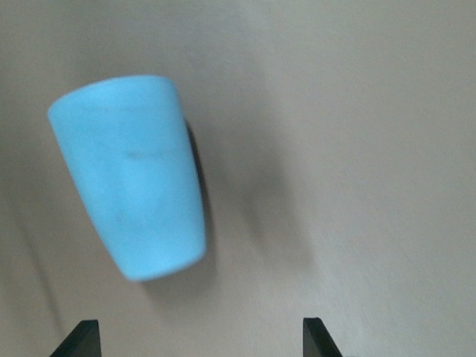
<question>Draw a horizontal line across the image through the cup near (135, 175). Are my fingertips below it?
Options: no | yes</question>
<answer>yes</answer>
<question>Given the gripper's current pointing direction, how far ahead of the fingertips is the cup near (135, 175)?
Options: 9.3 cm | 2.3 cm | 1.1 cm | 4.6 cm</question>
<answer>2.3 cm</answer>
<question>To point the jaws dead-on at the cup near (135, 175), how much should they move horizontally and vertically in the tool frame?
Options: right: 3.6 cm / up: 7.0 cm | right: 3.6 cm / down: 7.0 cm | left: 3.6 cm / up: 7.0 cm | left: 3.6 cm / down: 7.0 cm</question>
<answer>left: 3.6 cm / up: 7.0 cm</answer>
